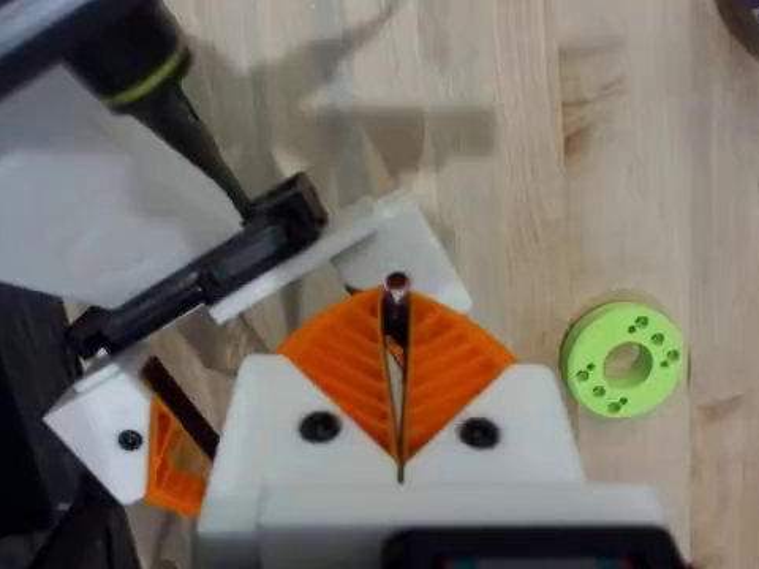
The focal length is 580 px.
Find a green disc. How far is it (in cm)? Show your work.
Location: (625, 332)
Edge pixels: (562, 359), (683, 359)
Size in pixels = 683 - 562 = 121 px
Physical size ~ 9.2 cm
Depth = focal length * physical size / size in pixels = 580 * 9.2 / 121 = 44.1 cm
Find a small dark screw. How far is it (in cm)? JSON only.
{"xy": [320, 427], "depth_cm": 12.5}
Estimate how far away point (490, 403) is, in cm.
12.9
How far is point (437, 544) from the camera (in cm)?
9.3
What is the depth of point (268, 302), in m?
0.411
